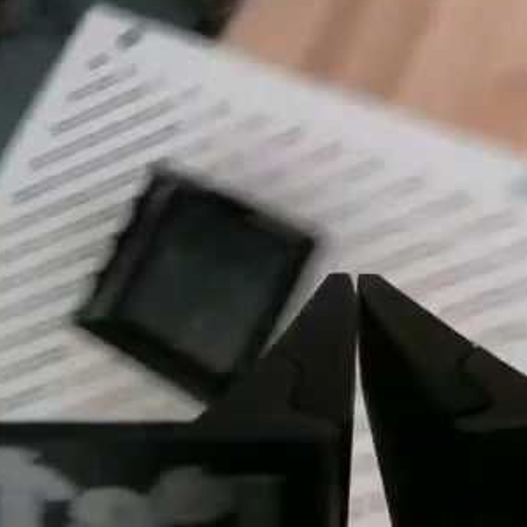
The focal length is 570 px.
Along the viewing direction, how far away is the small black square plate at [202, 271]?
Somewhere near 7.6 inches.
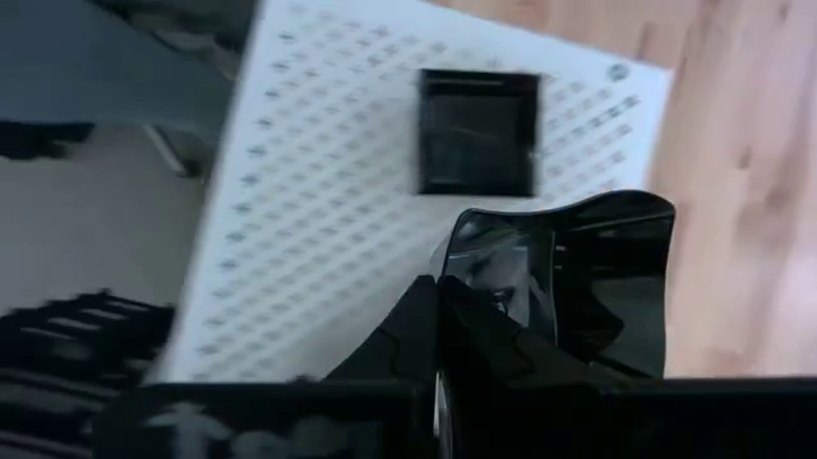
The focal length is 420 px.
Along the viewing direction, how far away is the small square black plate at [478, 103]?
Somewhere near 8.5 inches.
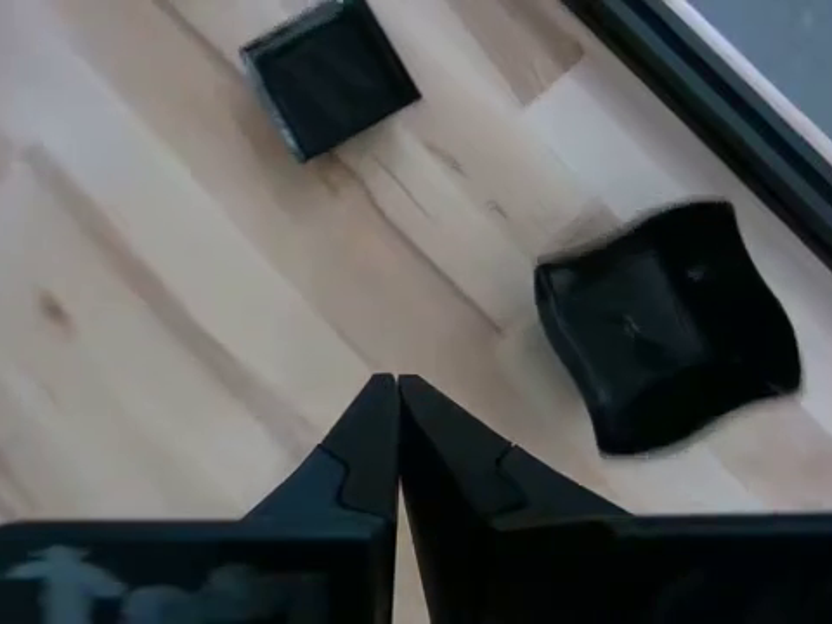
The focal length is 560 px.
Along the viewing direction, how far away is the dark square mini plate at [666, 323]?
Somewhere near 9.1 inches.
